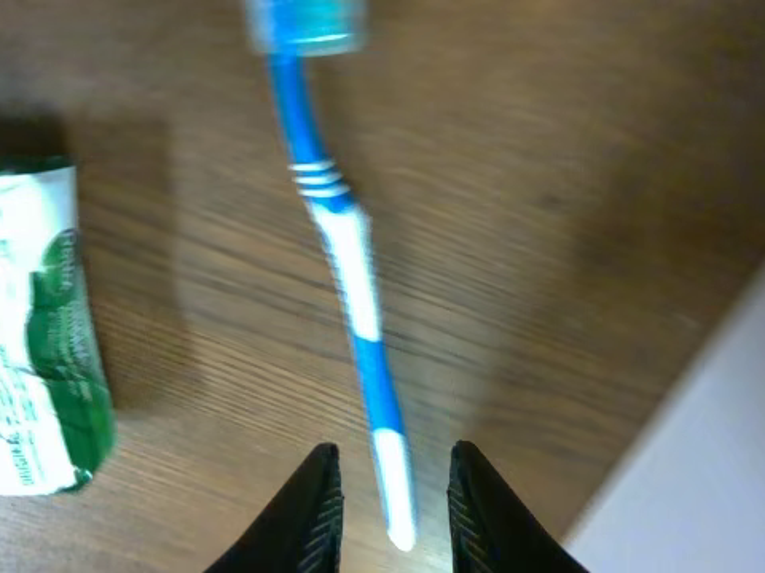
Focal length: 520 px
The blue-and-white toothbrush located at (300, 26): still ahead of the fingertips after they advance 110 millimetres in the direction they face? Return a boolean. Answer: False
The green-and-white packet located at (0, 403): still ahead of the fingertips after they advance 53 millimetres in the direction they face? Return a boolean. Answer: False
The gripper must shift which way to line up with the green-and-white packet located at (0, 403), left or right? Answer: From what I can see, left.
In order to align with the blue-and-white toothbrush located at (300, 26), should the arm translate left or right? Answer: The answer is left.
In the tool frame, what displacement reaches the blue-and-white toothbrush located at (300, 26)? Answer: Move 23 millimetres to the left, 74 millimetres up and 67 millimetres forward.
